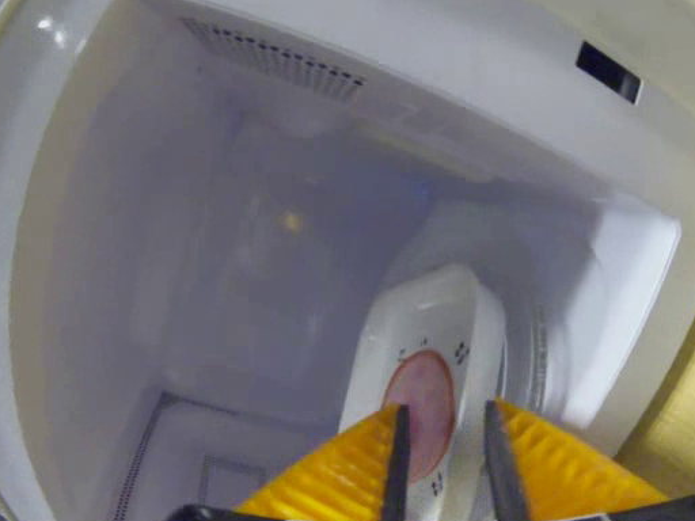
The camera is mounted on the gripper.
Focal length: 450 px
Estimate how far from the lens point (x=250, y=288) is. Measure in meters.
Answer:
0.419 m
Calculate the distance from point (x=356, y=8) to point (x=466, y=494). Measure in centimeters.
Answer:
18.6 cm
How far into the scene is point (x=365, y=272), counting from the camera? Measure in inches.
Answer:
16.4 in
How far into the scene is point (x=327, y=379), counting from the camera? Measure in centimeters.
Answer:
45.3 cm
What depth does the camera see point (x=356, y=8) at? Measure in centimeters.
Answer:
8.3 cm
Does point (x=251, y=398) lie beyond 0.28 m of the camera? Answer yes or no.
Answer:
Yes
